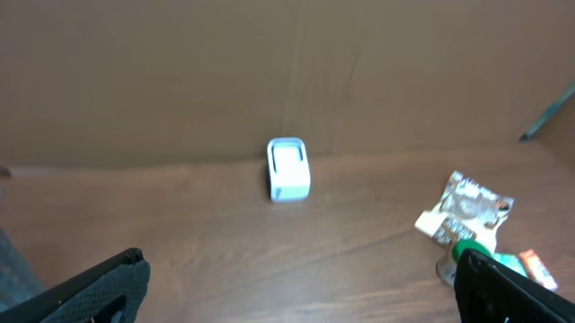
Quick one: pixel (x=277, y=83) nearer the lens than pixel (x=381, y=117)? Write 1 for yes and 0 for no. 1
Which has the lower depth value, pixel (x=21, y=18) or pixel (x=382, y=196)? pixel (x=21, y=18)
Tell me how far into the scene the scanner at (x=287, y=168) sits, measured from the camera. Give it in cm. 66.2 cm
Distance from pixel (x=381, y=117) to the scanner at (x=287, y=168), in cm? 29.0 cm
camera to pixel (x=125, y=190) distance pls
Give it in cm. 65.4 cm
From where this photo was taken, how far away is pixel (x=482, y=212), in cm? 68.8 cm
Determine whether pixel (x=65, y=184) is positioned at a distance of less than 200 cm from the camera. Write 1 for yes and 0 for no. 1
